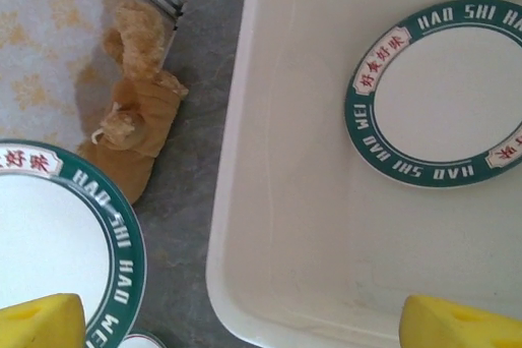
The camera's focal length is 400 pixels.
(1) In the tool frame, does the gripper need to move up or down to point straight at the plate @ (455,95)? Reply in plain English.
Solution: For pointing at the plate @ (455,95), the required vertical shift in the gripper frame is down.
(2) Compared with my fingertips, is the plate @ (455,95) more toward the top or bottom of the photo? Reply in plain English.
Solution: The plate @ (455,95) is nearer the top of the photo than the fingertips.
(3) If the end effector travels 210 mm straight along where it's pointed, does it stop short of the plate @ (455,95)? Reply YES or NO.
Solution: YES
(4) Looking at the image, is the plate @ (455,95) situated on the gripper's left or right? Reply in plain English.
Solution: The lateral correction needed for the plate @ (455,95) is to the right.
